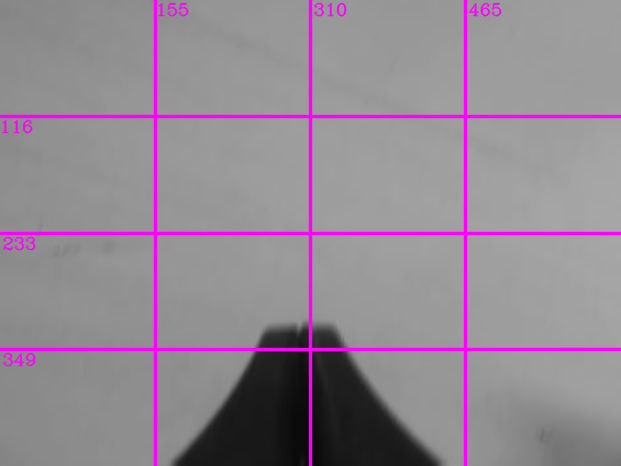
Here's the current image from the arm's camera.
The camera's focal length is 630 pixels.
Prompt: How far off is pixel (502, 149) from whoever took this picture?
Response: ~0.74 m.

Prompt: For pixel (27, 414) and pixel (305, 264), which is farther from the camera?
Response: Pixel (305, 264).

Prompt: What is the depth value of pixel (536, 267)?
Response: ~0.59 m.

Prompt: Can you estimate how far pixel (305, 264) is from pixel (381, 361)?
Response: ~0.08 m.

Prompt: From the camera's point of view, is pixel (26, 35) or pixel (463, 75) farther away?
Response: Pixel (463, 75).

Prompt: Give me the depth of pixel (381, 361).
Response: ~0.40 m.

